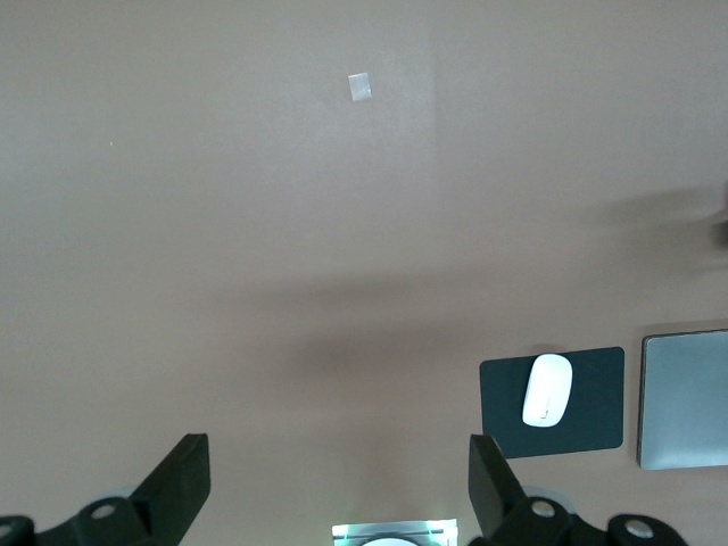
**Question:** Check: pixel column 76, row 234 nearer than 30 cm to camera?
**Answer:** No

**Question:** how far away is the table located at column 339, row 488 from the camera in this shot
**Answer:** 67.2 cm

**Question:** How far from the camera would you say pixel column 711, row 462 is?
**Answer:** 65.2 cm

**Question:** Pixel column 1, row 266 is how far from the camera?
**Answer:** 59.8 cm

**Question:** How far off is pixel column 50, row 146 from whoever took this picture?
**Answer:** 56.3 cm

**Question:** Give the depth of pixel column 59, row 305 relative to the camera.
**Answer:** 61.0 cm

**Question:** Please report the distance between the lens and pixel column 615, row 365.
**Answer:** 62.3 cm

**Question:** How far is pixel column 461, row 88 from me, looking through this camera?
**Answer:** 54.6 cm

